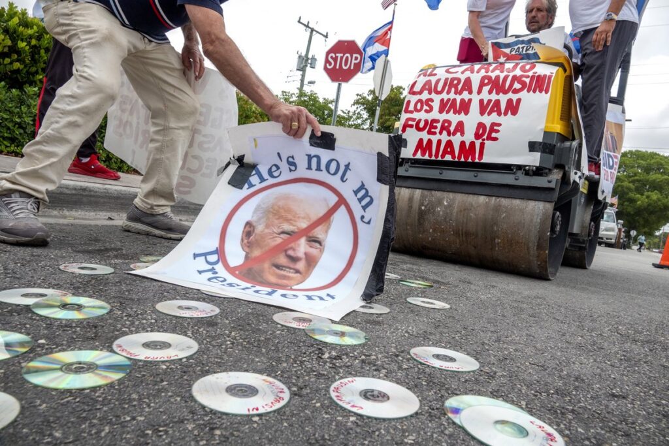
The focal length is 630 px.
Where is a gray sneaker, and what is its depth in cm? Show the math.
Position in the image: (155, 224)
Edge pixels: (125, 219), (187, 230)
Apparent size = √((187 - 125)² + (230 - 219)²) = 63 px
Physical size ≈ 17.3 cm
Distance = focal length × physical size / apparent size = 630 × 17.3 / 63 = 173.0 cm
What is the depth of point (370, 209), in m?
1.271
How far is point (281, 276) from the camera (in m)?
1.220
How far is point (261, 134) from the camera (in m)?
1.351
